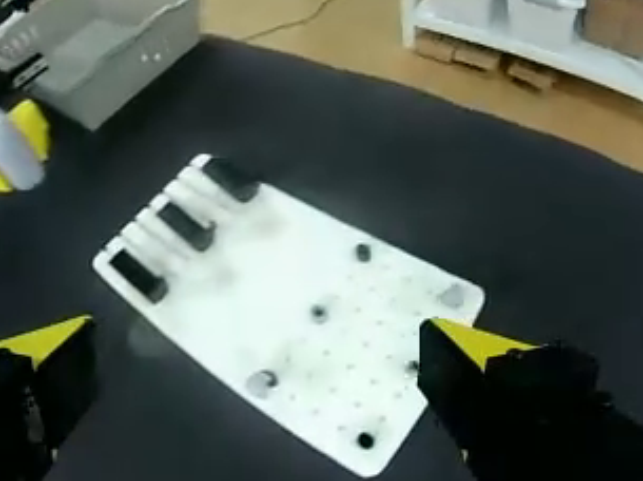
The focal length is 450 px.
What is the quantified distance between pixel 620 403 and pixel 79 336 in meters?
0.339

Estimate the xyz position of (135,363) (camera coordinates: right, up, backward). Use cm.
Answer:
(-14.3, -10.2, -32.4)

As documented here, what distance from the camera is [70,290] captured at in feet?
1.199

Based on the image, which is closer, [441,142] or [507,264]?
[507,264]

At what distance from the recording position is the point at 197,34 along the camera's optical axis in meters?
0.558

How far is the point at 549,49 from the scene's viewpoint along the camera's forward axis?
4.531 ft

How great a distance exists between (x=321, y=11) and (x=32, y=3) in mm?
2752

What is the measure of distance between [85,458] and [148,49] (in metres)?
0.469

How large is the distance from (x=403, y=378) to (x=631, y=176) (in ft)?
0.966

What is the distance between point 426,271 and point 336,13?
1950mm

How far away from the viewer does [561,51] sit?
1.357 metres

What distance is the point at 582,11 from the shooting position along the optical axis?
1312 mm

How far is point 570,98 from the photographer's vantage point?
145.2cm

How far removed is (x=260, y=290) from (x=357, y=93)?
0.245 m

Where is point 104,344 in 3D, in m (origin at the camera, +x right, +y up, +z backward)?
(-0.176, -0.093, -0.334)

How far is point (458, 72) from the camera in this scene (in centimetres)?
160.4

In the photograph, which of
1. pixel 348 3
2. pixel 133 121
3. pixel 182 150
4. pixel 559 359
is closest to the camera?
pixel 559 359

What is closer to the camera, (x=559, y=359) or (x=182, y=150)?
(x=559, y=359)

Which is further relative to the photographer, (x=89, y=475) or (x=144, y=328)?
(x=144, y=328)

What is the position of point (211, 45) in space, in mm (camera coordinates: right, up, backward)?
(-149, 267, -558)

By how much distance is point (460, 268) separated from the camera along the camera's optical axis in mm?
339

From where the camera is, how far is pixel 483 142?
40.5cm

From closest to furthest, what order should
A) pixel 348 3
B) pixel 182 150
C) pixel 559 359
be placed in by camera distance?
pixel 559 359 < pixel 182 150 < pixel 348 3
